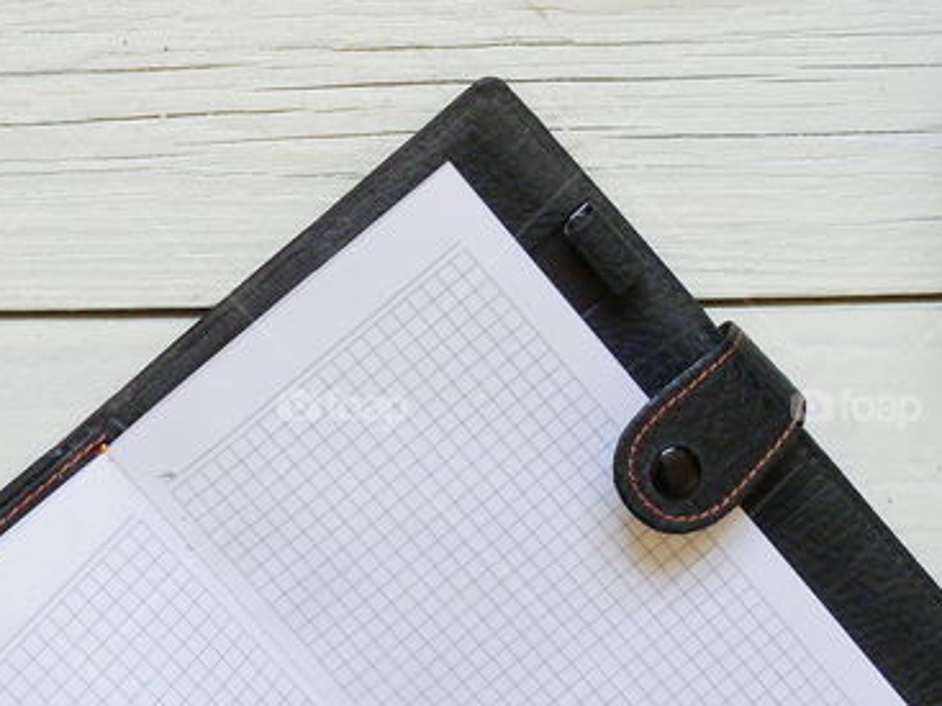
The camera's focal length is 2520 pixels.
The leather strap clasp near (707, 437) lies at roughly 481 mm from the camera.
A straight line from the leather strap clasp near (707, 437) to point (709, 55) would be 77 mm long.
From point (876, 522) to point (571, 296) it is 75 mm.
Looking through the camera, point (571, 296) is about 495 mm away.
